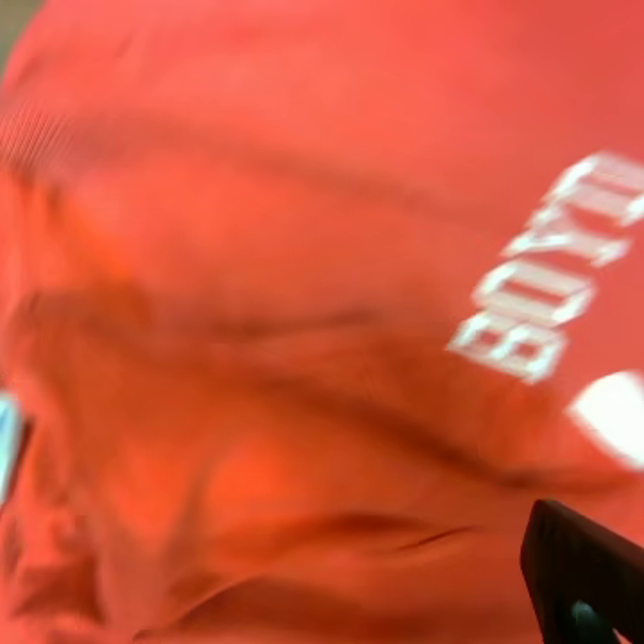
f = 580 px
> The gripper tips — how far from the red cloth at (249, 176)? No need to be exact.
My estimate: 12 cm.
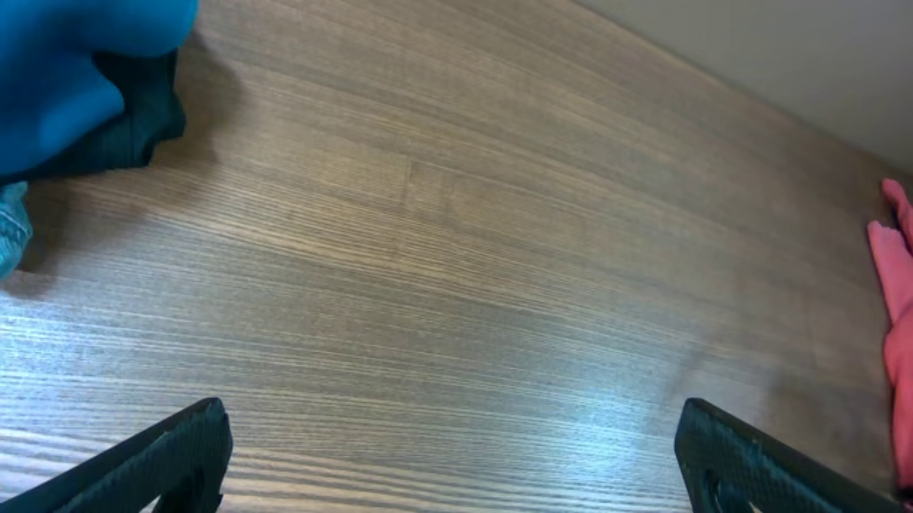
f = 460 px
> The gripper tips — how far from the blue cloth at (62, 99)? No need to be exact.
My estimate: 24 cm.
